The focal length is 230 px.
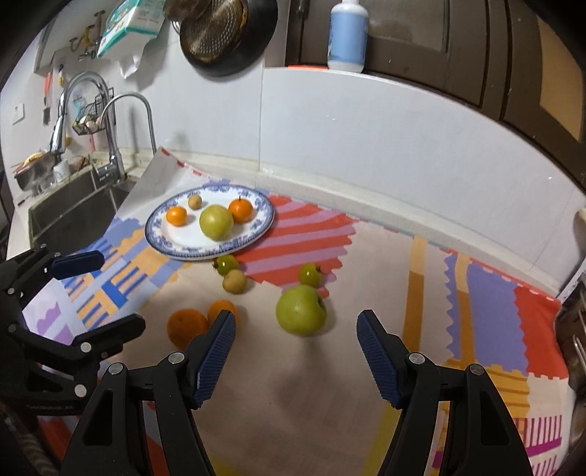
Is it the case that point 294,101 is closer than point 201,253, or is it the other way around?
point 201,253

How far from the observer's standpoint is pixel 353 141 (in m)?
0.31

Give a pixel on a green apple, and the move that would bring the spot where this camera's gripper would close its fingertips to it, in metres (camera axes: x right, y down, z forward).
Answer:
(216,221), offset (-0.109, -0.078, 0.160)

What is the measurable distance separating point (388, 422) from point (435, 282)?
0.21 m

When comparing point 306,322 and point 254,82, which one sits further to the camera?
point 254,82

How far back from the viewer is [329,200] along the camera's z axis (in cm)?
37.9

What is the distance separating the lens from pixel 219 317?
0.11m

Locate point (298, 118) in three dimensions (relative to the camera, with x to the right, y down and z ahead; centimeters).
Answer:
(0.3, -22.1, 32.6)

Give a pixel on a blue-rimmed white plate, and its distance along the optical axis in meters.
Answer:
(262, 228), 0.326 meters

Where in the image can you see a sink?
(73, 212)

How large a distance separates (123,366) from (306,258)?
26.1 cm

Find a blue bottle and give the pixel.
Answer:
(348, 33)

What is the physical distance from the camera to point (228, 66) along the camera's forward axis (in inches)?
11.14

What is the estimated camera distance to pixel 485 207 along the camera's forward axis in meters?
0.27

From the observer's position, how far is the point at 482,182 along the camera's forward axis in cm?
24.7

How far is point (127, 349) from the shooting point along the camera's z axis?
17.3 centimetres

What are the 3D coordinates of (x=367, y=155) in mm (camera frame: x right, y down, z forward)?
(111, -151, 318)

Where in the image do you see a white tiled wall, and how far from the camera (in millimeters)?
(366,146), 310 millimeters

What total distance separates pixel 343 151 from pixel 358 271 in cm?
19.2

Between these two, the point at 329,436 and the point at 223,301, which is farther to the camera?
the point at 223,301

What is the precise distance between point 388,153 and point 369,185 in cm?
6.5

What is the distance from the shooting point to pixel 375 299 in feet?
0.85

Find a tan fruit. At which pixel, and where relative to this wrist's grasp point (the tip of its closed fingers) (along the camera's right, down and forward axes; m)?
(234,281), offset (-0.069, -0.005, 0.109)
